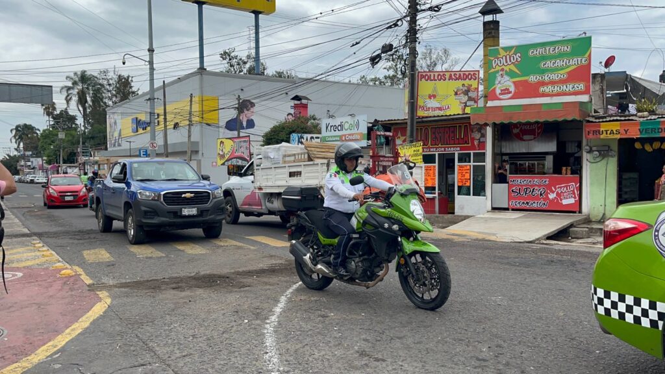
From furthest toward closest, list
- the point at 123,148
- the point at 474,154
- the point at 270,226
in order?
the point at 123,148 > the point at 474,154 > the point at 270,226

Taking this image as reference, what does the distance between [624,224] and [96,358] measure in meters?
4.14

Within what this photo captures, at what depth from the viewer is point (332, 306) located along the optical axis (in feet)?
20.0

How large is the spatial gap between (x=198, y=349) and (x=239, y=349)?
14.1 inches

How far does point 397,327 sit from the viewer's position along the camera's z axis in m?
5.24

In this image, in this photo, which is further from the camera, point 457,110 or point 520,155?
point 457,110

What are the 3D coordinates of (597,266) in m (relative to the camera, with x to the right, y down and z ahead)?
(1.81, 0.55, 3.70)

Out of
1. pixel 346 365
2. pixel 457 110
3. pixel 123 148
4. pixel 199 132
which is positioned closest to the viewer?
pixel 346 365

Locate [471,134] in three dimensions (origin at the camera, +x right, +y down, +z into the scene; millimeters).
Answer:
(4803, -1802, 18609)

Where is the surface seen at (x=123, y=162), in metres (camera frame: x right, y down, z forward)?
(-5.03, -0.59, 12.97)

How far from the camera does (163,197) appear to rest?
36.8 ft

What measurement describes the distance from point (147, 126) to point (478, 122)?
5049 cm

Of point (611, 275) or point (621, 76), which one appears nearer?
point (611, 275)

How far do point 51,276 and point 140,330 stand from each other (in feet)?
11.7

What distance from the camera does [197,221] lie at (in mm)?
11539

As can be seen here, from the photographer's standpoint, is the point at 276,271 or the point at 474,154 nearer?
the point at 276,271

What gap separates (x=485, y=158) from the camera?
18.3 meters

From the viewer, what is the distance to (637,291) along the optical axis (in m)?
3.32

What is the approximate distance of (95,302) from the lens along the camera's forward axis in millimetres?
6348

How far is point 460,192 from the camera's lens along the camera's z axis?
19062 millimetres

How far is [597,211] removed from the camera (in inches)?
632

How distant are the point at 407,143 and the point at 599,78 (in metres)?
7.14

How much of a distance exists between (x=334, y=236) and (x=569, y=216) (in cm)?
1178
